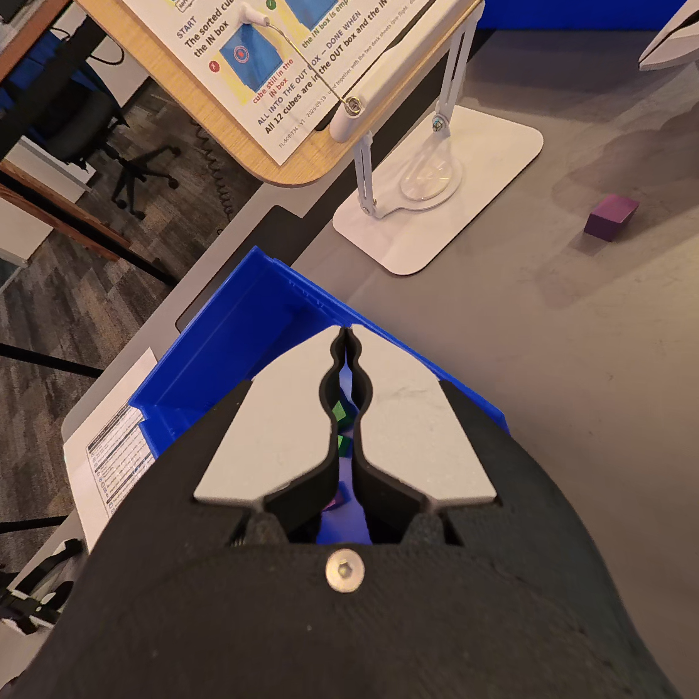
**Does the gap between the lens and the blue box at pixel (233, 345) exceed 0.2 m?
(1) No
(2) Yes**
2

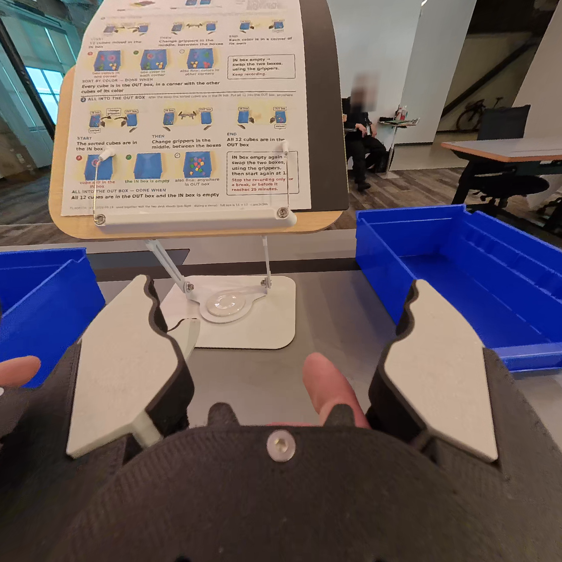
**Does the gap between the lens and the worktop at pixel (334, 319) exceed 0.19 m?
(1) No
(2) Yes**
2

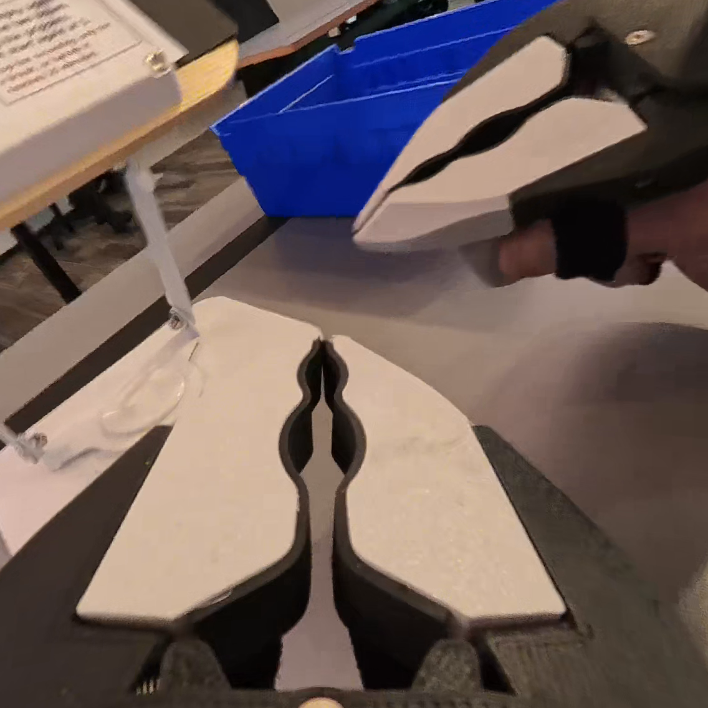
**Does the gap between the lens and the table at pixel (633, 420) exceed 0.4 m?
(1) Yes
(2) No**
2

